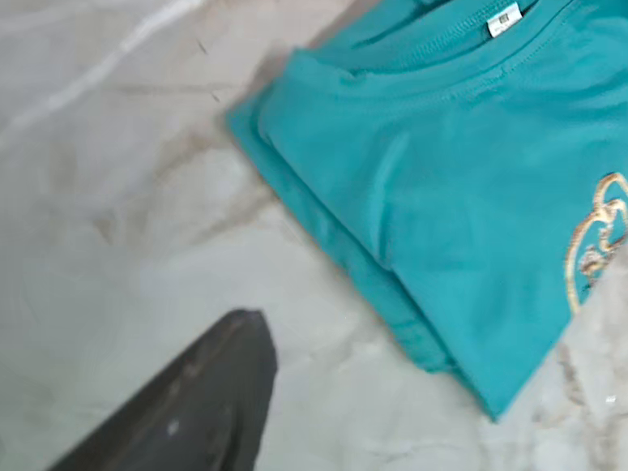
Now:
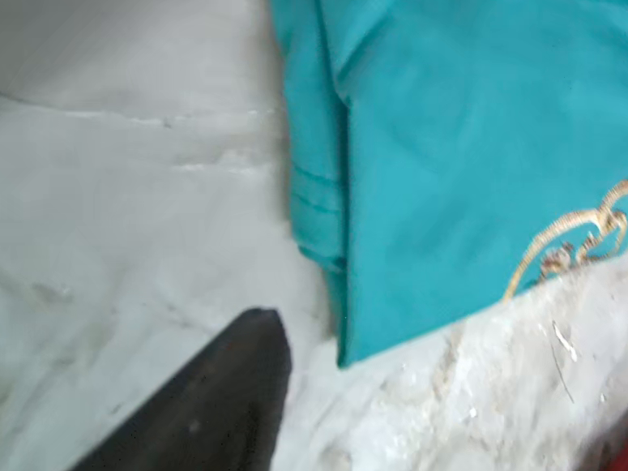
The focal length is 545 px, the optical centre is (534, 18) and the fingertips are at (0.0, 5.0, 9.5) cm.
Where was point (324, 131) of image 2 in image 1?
[392, 295]
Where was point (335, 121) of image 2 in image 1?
[393, 285]
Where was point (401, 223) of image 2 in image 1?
[471, 313]
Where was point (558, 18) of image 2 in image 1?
[488, 120]
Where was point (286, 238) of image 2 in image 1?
[416, 369]
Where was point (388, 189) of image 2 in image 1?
[450, 299]
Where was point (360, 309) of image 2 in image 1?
[479, 380]
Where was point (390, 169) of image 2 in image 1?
[444, 287]
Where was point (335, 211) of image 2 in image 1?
[426, 335]
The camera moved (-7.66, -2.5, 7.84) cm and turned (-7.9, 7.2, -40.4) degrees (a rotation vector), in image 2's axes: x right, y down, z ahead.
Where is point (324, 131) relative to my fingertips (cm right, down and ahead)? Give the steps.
Same point in image 1: (392, 295)
Lens distortion: small, but non-square pixels can throw off triangulation
Depth ≈ 15.4 cm
Right of the camera ≈ -5.9 cm
Down from the camera ≈ 3.0 cm
From the fingertips = (right, down, depth) - fingertips = (-5.9, 3.0, 15.4) - (0.0, 5.0, 9.5) = (-5.9, -2.0, 5.9) cm
Is that point where the fingertips would close? no
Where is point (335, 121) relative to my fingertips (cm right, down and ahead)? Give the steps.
Same point in image 1: (393, 285)
Lens distortion: small, but non-square pixels can throw off triangulation
Depth ≈ 15.6 cm
Right of the camera ≈ -5.7 cm
Down from the camera ≈ 2.7 cm
From the fingertips = (right, down, depth) - fingertips = (-5.7, 2.7, 15.6) - (0.0, 5.0, 9.5) = (-5.7, -2.3, 6.1) cm
Is that point where the fingertips would close? no
